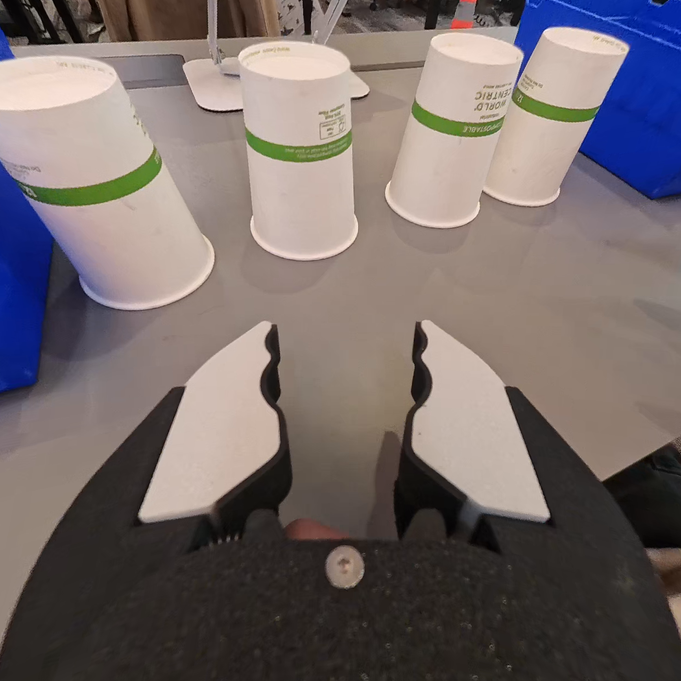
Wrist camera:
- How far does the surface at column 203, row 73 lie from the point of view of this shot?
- 43.8 cm
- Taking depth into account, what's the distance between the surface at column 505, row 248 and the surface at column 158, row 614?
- 30.2 cm
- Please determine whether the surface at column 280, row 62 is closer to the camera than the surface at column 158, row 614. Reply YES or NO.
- NO
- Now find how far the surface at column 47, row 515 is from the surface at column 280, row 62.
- 25.6 cm
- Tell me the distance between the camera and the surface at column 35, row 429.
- 16.9 cm
